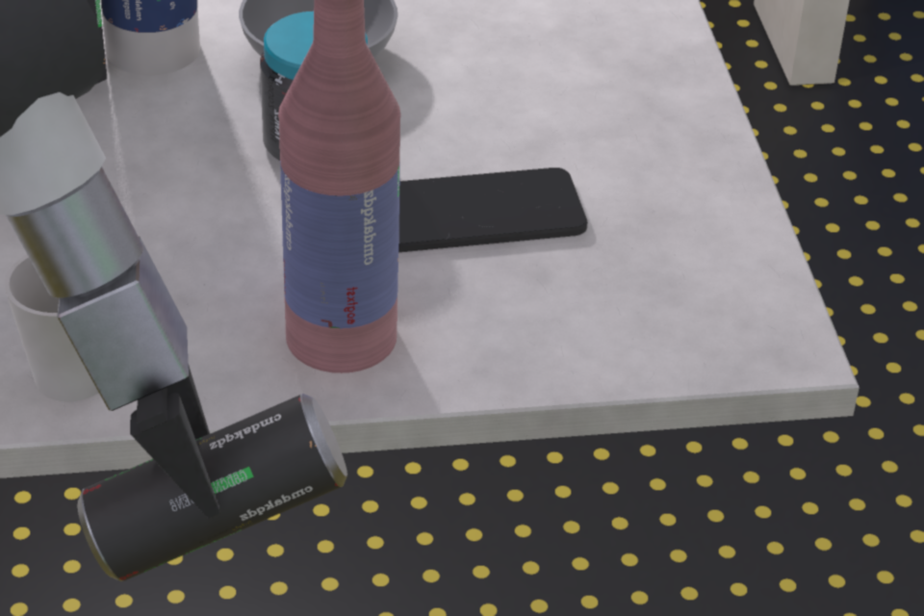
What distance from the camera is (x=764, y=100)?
302.9 centimetres

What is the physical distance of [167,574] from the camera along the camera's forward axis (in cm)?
229.0

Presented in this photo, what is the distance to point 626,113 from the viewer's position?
63.32 inches

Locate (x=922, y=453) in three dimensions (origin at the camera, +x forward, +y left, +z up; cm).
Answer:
(247.5, -55.7, -17.6)

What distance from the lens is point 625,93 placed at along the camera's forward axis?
1.628 m

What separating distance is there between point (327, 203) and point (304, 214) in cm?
2.1

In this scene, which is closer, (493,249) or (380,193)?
(380,193)

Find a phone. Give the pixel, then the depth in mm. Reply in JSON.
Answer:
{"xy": [488, 209], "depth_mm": 1496}

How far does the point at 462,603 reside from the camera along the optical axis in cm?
227.1

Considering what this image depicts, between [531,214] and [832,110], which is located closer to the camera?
[531,214]

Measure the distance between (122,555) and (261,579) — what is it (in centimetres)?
124.8

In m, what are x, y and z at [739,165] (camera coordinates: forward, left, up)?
(1.561, -0.212, 0.109)

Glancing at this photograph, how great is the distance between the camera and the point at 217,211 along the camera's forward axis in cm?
149.7

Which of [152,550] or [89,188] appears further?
[152,550]

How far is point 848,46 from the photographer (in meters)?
3.147

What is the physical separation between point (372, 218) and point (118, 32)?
1.352 feet

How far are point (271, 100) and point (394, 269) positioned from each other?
228 mm

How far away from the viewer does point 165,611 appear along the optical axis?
2249 mm
